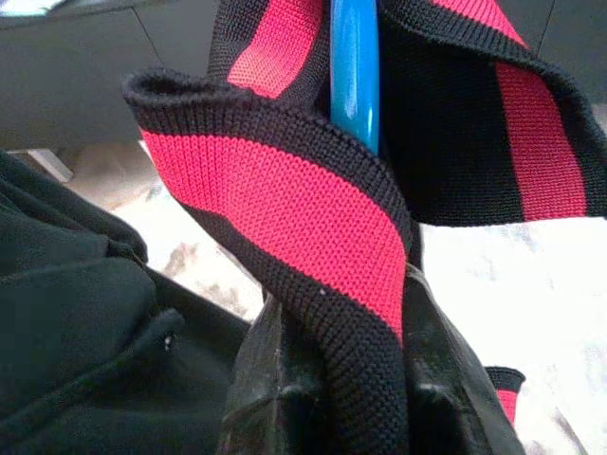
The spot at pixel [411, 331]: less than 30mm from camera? No.
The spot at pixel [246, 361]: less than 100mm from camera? Yes.
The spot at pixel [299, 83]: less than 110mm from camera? Yes.
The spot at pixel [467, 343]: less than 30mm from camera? No.
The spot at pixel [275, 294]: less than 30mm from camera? No.
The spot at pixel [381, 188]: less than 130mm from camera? Yes.
